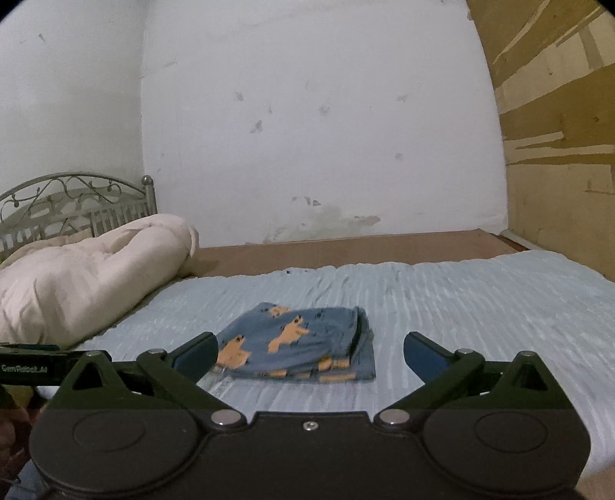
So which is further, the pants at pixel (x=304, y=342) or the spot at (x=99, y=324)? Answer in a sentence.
Of the pants at pixel (x=304, y=342) and the spot at (x=99, y=324), the one with the larger depth is the spot at (x=99, y=324).
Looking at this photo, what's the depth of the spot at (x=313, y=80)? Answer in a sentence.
From where the picture was taken, the spot at (x=313, y=80) is about 137 centimeters away.
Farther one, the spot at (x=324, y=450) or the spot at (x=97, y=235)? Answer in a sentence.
From the camera's viewpoint, the farther of the spot at (x=324, y=450) and the spot at (x=97, y=235) is the spot at (x=97, y=235).
